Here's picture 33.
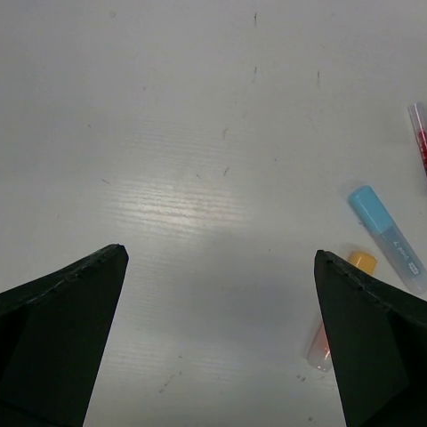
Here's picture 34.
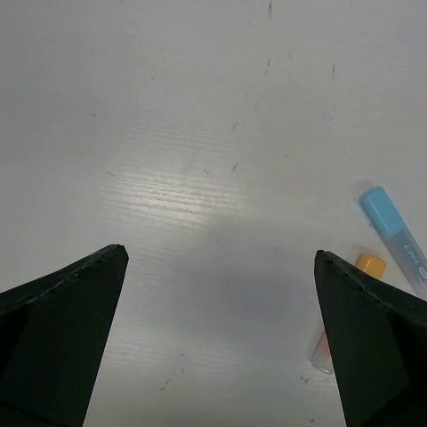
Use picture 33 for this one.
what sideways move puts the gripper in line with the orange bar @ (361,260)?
For the orange bar @ (361,260): 127 millimetres to the right.

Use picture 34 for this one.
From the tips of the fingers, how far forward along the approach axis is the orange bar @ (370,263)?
89 millimetres along the approach axis.

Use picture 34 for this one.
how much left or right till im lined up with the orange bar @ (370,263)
It's 133 millimetres to the right.

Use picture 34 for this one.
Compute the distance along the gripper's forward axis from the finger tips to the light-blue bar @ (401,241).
About 106 millimetres along the axis.

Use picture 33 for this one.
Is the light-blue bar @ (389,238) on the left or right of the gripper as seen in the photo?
Going by the photo, right.

